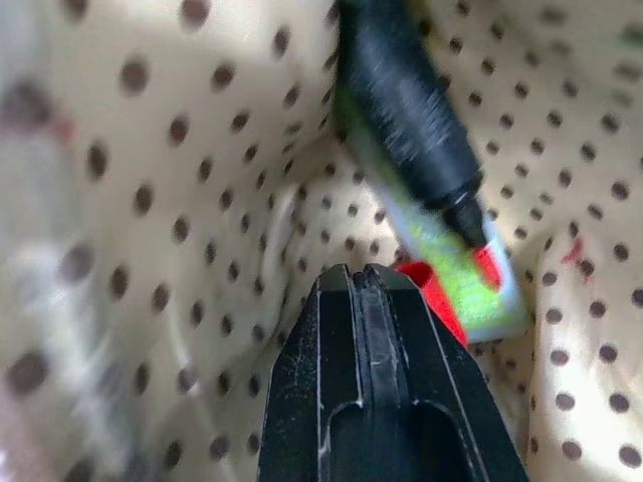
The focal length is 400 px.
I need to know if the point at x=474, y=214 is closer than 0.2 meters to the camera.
Yes
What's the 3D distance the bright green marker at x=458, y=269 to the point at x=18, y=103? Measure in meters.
0.122 meters
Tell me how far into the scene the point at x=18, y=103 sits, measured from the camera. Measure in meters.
0.062 meters
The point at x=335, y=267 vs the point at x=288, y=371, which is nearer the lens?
The point at x=288, y=371
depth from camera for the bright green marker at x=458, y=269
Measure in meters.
0.133 meters
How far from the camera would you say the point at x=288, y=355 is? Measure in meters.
0.066 meters
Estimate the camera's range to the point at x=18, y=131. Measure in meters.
0.064 meters
